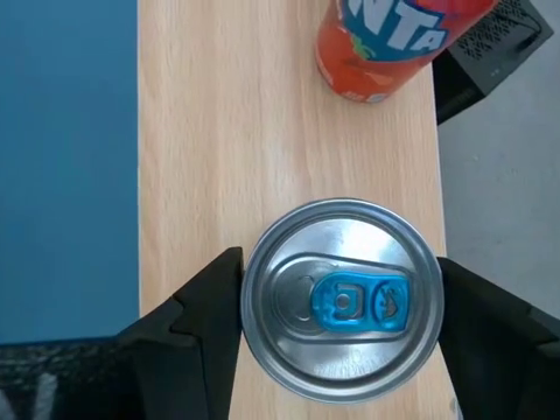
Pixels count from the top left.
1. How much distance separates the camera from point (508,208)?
132.8 cm
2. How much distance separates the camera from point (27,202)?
34.7 cm
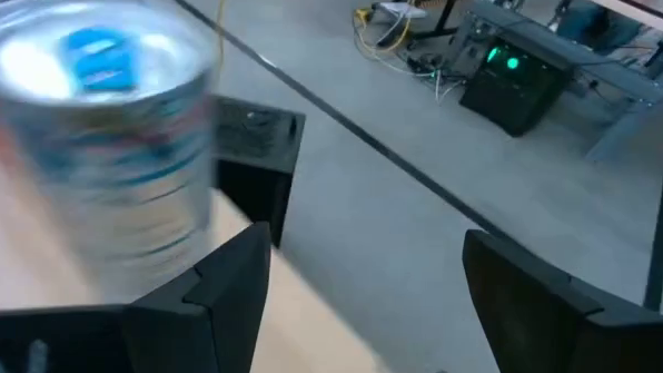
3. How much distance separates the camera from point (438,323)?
126.9 cm
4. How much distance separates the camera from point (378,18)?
299.9 cm
